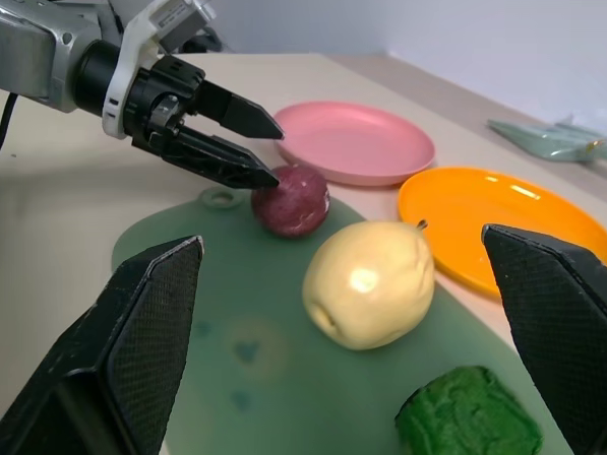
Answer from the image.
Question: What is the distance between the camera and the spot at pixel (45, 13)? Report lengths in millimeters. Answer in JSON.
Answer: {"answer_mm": 230}

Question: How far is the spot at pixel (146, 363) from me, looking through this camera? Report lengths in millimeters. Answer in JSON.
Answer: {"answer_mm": 67}

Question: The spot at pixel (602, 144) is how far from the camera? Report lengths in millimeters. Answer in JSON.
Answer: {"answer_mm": 530}

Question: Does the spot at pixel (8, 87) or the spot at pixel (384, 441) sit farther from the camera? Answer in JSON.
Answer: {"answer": "spot at pixel (8, 87)"}

